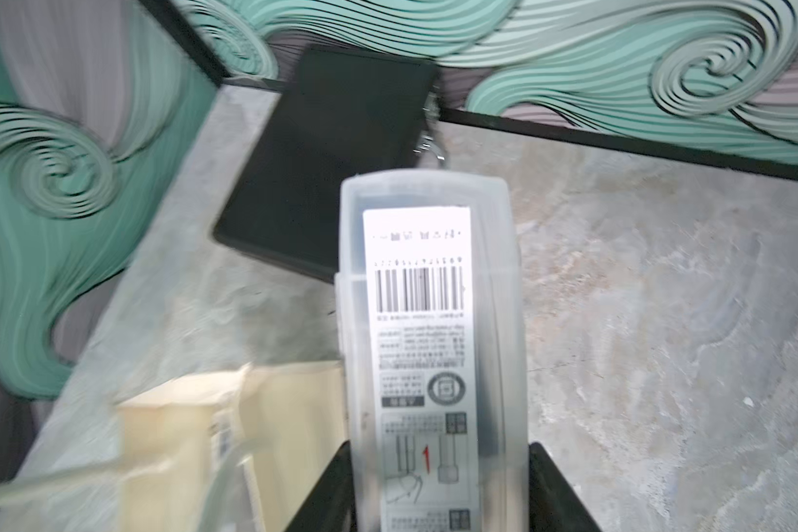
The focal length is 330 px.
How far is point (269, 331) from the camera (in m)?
0.417
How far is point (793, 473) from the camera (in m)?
0.323
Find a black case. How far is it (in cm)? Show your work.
Location: (346, 124)
Opposite edges: (277, 264), (386, 54)
Apparent size = sqrt((386 - 277)^2 + (264 - 54)^2) = 237 px
Physical size: about 30.9 cm
Distance from the camera = focal length * physical size / apparent size = 330 * 30.9 / 237 = 43.0 cm
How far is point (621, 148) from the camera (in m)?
0.461
